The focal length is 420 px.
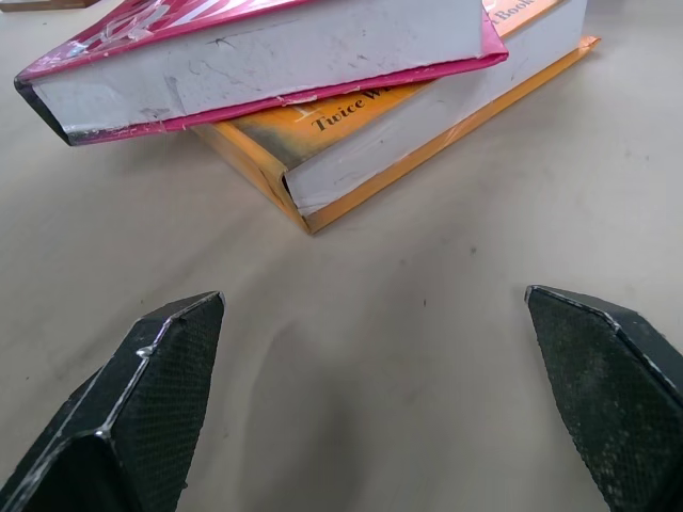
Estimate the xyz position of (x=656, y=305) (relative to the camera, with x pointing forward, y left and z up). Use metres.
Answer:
(0.102, -0.079, -0.012)

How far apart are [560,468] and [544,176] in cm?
8.9

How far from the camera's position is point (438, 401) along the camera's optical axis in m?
0.096

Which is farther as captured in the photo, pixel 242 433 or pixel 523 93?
pixel 523 93

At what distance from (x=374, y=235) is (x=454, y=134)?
51mm

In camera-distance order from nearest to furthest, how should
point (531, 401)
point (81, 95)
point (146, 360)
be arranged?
point (146, 360) → point (531, 401) → point (81, 95)

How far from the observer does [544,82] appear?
0.551 feet

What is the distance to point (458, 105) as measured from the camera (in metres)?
0.144

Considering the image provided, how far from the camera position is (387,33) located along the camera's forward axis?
120 mm

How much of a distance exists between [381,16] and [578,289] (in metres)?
0.092

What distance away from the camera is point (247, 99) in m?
0.141

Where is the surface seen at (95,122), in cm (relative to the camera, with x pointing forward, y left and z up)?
(15.8, 9.0, 5.1)

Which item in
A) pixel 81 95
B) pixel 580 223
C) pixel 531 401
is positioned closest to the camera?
pixel 531 401

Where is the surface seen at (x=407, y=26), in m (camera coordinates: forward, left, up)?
(0.119, -0.021, 0.065)

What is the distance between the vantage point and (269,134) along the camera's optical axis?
0.131m

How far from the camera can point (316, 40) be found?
0.406 ft

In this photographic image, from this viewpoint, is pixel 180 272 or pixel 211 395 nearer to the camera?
pixel 211 395

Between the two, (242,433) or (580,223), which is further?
(580,223)

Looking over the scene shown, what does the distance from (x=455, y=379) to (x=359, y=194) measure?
6.8 cm

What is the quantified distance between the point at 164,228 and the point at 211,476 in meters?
0.092

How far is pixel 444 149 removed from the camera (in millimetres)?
153

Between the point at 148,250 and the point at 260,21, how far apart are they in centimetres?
8.3

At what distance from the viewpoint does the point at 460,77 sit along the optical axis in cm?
13.6
